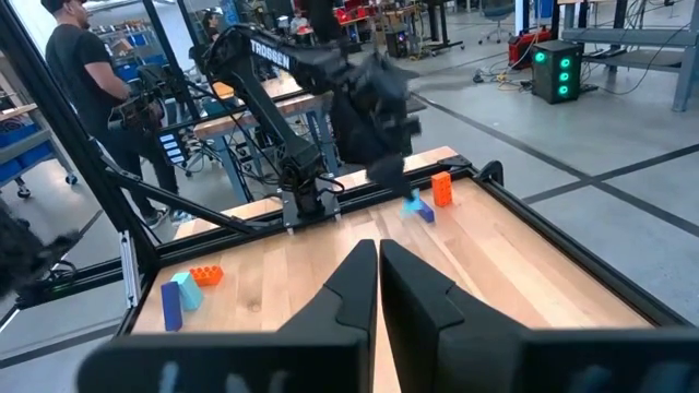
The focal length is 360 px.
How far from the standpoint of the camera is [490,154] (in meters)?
2.658

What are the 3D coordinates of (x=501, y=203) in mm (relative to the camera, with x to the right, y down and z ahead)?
(297, 19, 681)

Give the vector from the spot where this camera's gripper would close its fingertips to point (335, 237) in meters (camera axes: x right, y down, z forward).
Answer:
(-0.035, 0.069, 0.602)

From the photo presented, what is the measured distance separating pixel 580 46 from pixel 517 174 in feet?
5.463

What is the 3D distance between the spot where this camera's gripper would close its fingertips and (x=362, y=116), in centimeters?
46.9

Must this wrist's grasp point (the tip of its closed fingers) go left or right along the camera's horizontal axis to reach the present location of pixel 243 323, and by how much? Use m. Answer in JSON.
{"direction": "left", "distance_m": 0.177}

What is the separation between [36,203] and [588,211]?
4.924 metres

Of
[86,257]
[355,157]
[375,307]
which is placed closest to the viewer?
[375,307]

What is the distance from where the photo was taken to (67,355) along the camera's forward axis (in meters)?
1.715

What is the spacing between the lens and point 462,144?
291.0 cm

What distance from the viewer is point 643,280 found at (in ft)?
4.624

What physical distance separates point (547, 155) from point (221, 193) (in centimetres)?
247.8

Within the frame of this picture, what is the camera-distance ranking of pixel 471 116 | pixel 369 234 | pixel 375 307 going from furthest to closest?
pixel 471 116 → pixel 369 234 → pixel 375 307

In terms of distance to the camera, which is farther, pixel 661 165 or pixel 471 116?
pixel 471 116

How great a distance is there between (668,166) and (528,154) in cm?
77.0

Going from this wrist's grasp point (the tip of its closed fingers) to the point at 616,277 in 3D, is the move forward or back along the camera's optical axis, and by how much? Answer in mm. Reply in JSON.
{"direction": "forward", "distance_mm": 354}

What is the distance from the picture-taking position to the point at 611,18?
3.475m

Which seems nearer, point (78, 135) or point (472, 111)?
point (78, 135)

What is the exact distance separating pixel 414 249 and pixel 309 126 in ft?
5.333

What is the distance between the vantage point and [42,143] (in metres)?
3.685

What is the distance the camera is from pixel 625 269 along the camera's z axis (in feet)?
4.847

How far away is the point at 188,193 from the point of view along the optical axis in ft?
9.924

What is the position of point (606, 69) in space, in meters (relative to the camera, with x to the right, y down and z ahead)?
(2.688, -1.292, 3.634)

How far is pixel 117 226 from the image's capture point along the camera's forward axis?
2.275 feet

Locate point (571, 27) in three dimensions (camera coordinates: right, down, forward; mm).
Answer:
(2234, -1655, 3492)

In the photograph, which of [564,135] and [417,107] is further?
[417,107]

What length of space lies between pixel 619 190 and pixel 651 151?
1.890ft
